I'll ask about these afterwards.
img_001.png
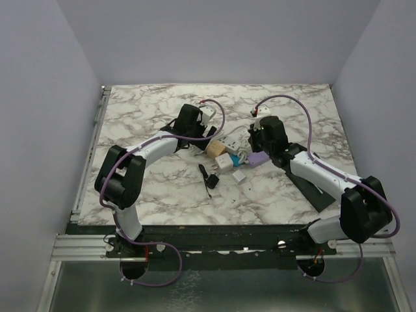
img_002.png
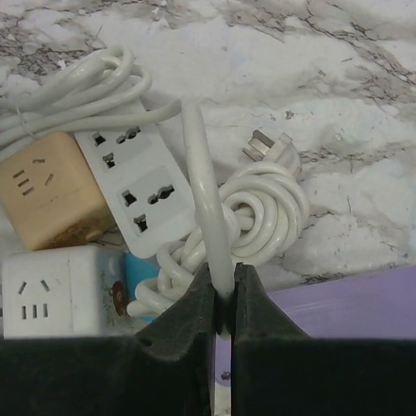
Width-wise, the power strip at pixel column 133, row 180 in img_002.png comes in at 5 centimeters.
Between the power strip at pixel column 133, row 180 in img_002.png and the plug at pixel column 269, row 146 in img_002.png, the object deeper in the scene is the plug.
